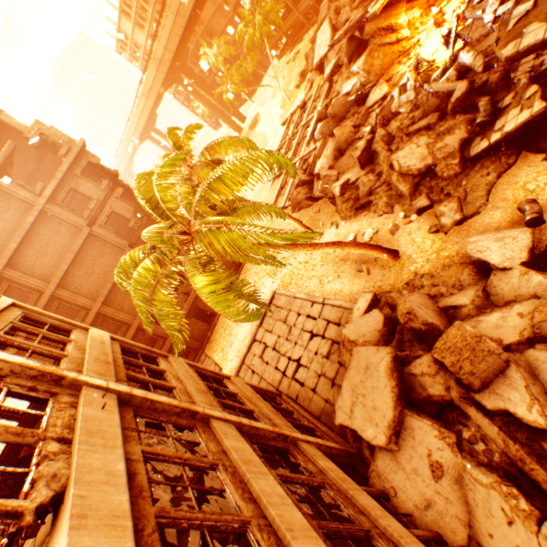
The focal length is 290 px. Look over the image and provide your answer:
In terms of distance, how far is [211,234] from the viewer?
9.03 metres

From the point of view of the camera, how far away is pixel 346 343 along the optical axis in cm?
1232

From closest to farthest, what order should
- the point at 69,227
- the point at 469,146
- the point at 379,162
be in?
the point at 469,146 < the point at 379,162 < the point at 69,227

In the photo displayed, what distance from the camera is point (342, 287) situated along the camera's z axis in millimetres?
15585

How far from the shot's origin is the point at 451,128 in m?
13.1

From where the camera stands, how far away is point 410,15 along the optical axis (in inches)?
783

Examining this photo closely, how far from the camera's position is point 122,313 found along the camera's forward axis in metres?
22.6

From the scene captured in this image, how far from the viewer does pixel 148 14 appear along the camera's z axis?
58530mm

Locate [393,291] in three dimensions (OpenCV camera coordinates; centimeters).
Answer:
(505, 77, 1255)

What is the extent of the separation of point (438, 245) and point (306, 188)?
13.2m

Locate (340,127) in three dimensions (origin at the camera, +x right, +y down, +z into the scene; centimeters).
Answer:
(476, -1043, 2090)

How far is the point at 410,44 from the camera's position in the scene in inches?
761

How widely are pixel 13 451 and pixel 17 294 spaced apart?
23.9m

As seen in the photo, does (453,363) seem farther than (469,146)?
No

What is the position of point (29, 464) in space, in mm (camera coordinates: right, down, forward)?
(-4061, 3182, 4855)

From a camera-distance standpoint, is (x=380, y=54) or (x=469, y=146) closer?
(x=469, y=146)

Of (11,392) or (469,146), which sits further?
(469,146)

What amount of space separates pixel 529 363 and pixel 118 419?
8862mm

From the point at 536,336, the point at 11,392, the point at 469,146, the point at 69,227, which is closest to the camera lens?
the point at 11,392

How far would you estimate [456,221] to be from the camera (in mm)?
11511

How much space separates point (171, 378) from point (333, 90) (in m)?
29.7

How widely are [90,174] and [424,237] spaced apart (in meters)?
27.6

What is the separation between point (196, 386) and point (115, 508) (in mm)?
6018
